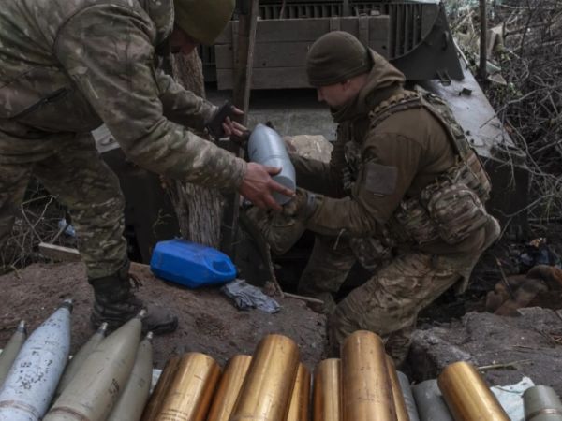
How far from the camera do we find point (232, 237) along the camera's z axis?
4046mm

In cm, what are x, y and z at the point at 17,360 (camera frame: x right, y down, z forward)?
(-92, 53, 228)

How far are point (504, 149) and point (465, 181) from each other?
139cm

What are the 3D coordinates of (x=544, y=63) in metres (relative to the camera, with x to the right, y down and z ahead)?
(3.10, -1.74, 7.92)

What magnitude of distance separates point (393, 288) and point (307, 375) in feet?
3.82

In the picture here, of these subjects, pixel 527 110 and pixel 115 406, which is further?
pixel 527 110

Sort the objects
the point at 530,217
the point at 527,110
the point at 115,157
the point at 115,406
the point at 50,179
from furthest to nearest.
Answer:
1. the point at 527,110
2. the point at 530,217
3. the point at 115,157
4. the point at 50,179
5. the point at 115,406

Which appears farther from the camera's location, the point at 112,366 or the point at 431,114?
the point at 431,114

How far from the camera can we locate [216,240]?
13.1 feet

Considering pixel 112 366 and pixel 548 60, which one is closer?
pixel 112 366

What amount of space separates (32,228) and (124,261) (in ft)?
6.63

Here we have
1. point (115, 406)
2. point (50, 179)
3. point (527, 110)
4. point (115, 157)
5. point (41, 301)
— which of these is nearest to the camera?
point (115, 406)

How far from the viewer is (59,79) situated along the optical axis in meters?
2.32

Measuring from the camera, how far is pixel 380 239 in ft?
12.2

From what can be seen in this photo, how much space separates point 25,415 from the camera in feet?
6.55

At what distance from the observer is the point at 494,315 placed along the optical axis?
153 inches

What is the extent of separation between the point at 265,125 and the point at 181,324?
1117 millimetres

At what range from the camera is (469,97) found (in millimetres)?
5545

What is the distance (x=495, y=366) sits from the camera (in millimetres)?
3146

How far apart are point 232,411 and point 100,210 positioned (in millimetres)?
1198

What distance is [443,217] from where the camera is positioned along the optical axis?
3283 mm

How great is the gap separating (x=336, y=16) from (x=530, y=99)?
298 cm

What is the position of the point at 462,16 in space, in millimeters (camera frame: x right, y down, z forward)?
(2928, -3144, 10824)
